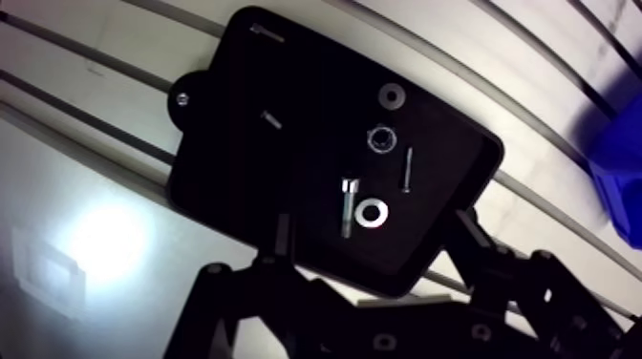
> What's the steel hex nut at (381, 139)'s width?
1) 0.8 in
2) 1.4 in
1
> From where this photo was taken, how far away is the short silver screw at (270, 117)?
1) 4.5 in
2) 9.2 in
2
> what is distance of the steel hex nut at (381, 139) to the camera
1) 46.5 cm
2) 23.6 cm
2
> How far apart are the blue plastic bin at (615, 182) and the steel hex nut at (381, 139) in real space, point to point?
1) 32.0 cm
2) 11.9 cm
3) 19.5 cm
3
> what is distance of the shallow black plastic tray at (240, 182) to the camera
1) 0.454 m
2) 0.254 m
2
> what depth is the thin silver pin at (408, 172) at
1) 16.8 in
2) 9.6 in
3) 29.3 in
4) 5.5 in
2
